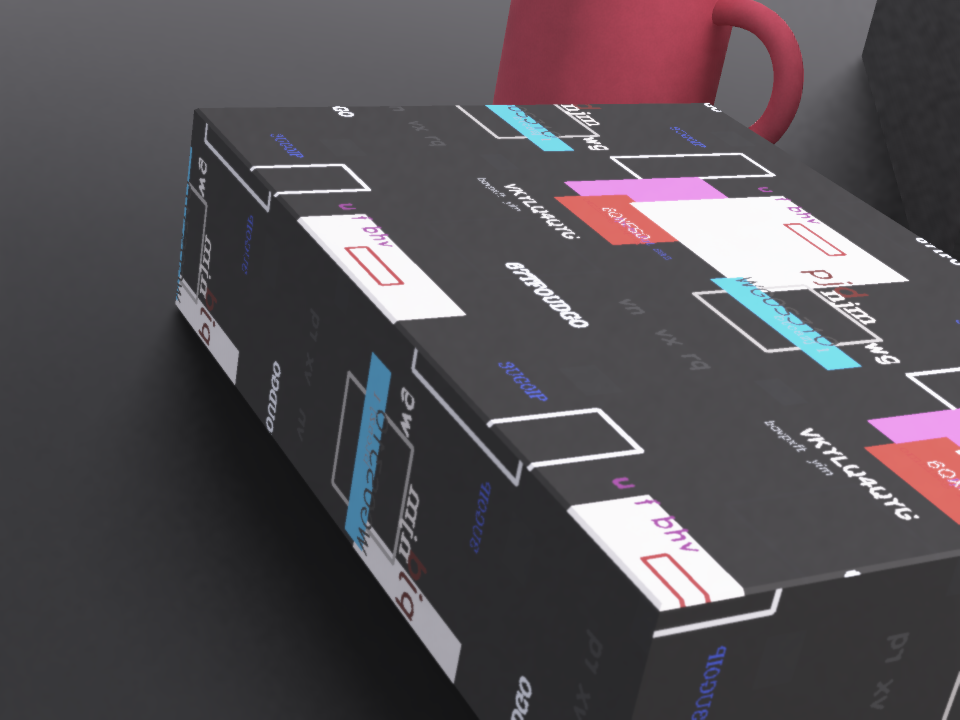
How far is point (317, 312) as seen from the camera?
0.374 meters

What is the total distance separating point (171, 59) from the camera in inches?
25.08

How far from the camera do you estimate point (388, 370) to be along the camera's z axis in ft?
1.134

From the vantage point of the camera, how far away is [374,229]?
15.00 inches

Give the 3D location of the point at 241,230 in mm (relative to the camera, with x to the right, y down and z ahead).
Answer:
(-57, -31, 410)

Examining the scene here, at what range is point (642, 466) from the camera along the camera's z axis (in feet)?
1.003

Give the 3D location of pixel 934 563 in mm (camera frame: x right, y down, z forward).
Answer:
(79, 35, 296)

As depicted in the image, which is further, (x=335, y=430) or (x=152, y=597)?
(x=335, y=430)

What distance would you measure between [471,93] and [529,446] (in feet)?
1.231

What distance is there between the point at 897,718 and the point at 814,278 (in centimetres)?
12.0

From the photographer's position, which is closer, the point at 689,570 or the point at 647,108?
the point at 689,570

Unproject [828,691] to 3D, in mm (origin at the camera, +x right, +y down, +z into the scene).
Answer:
(61, 58, 299)

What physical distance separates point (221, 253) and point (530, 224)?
0.080 m

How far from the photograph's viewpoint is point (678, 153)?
46.2 cm

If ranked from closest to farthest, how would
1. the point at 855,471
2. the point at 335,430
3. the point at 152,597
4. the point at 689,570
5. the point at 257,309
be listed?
the point at 689,570, the point at 855,471, the point at 152,597, the point at 335,430, the point at 257,309

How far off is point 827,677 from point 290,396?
0.148 m

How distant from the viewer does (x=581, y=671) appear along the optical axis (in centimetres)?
28.9

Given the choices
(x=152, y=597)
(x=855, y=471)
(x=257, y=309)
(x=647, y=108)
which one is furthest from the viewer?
(x=647, y=108)

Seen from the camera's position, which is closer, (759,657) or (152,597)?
(759,657)

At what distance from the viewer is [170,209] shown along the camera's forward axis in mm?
514

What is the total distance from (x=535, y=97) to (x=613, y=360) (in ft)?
0.865

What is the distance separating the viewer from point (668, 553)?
0.922 feet
